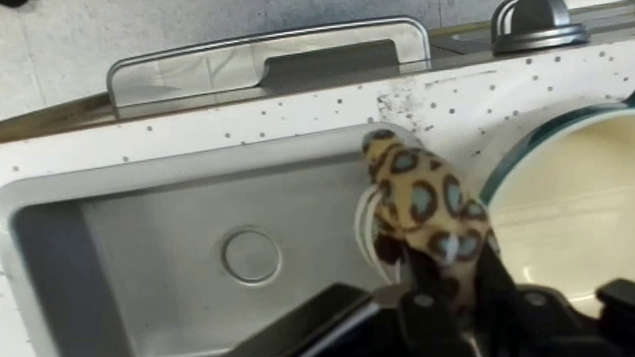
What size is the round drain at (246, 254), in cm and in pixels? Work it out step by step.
Physical span ≈ 4.2 cm
Edge pixels: (225, 242), (276, 271)
Span in pixels = √((276 − 225)² + (271 − 242)²) = 59 px
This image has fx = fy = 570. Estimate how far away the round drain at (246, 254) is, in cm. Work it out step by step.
Distance from the camera = focal length × physical span ÷ span in pixels = 570 × 4.2 ÷ 59 = 40.6 cm
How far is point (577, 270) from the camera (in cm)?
26.4
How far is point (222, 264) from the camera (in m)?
0.408
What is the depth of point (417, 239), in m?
0.151
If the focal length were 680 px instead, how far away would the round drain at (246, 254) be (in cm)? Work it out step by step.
Distance from the camera = focal length × physical span ÷ span in pixels = 680 × 4.2 ÷ 59 = 48.4 cm
